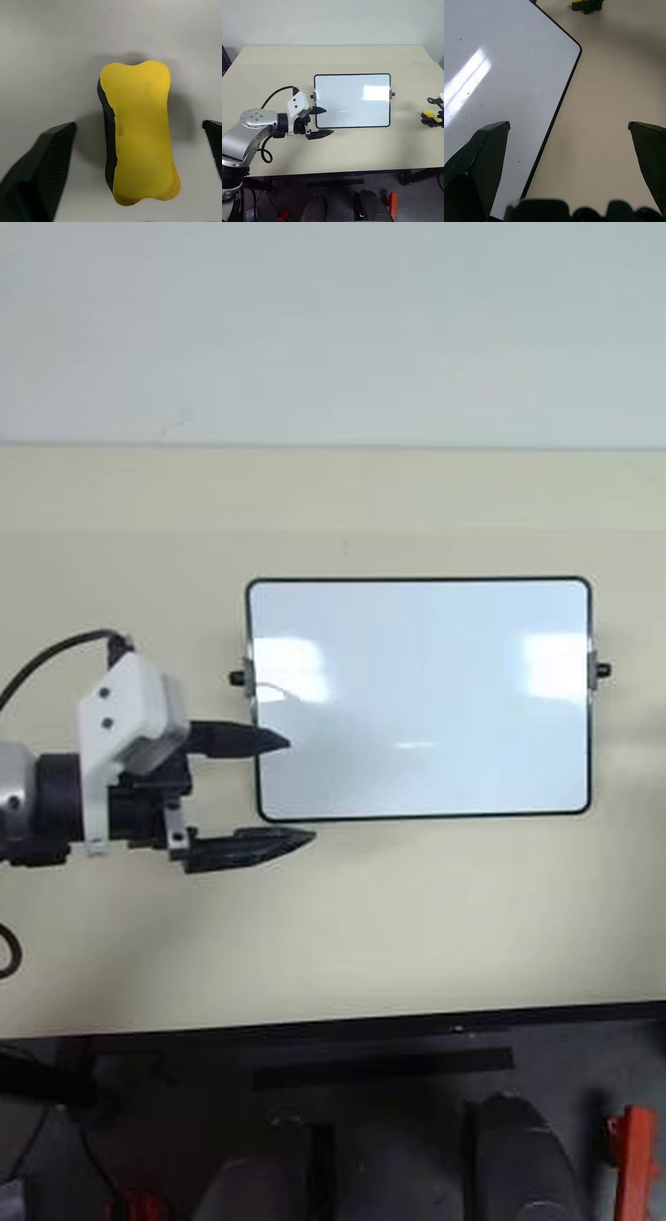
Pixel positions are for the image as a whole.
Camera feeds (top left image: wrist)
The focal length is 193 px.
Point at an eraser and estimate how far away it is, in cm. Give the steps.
Position in the image: (140, 136)
Edges: (131, 65), (144, 198)
Size in the image = √((144 - 131)² + (198 - 65)²) = 134 px
Real size ≈ 6.3 cm
Distance from the camera = focal length × real size / size in the image = 193 × 6.3 / 134 = 9.1 cm
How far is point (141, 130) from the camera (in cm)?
9.0
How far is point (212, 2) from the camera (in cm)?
11.3
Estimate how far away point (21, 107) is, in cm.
10.1
